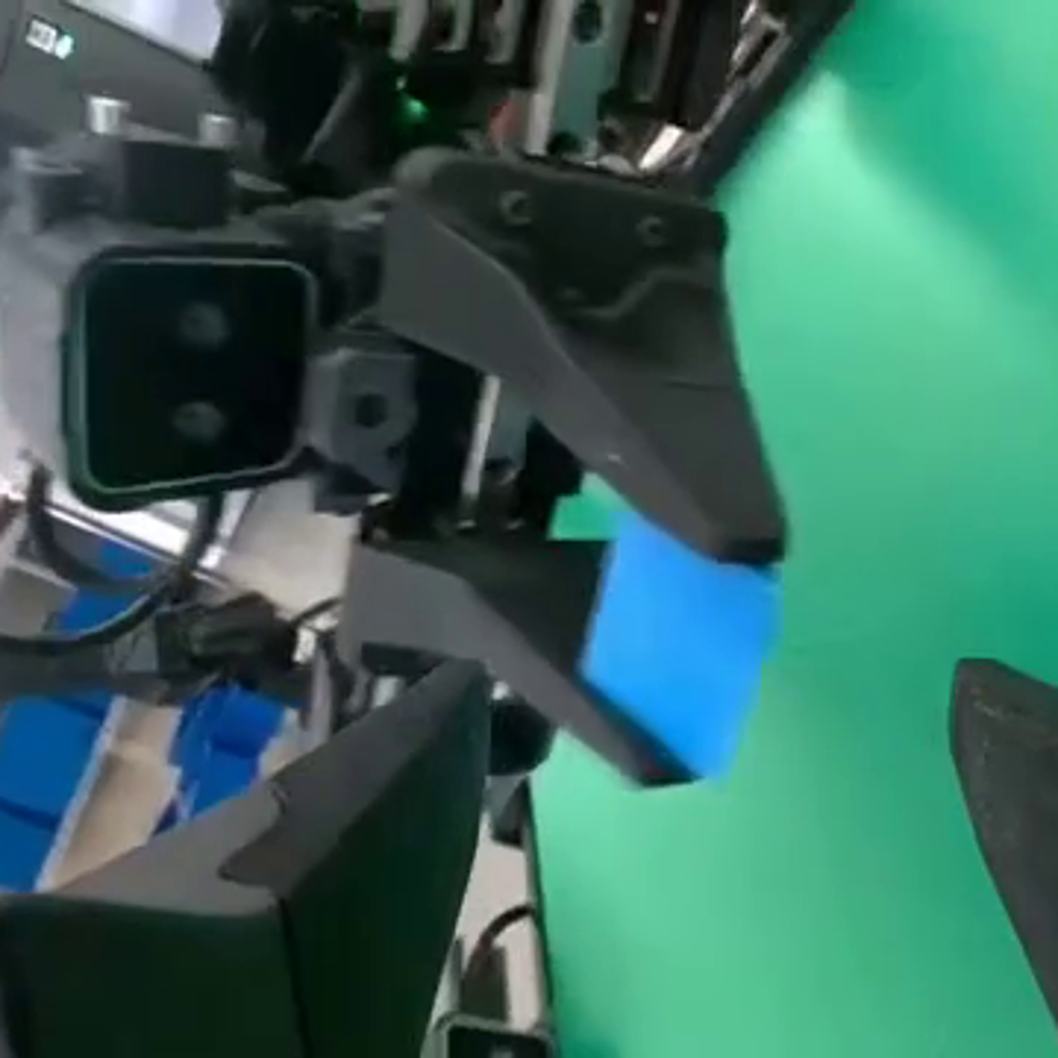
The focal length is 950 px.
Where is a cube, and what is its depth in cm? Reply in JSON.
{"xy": [674, 653], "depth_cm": 12.4}
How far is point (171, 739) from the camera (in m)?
3.63
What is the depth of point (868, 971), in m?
0.23
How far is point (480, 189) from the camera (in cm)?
14.2
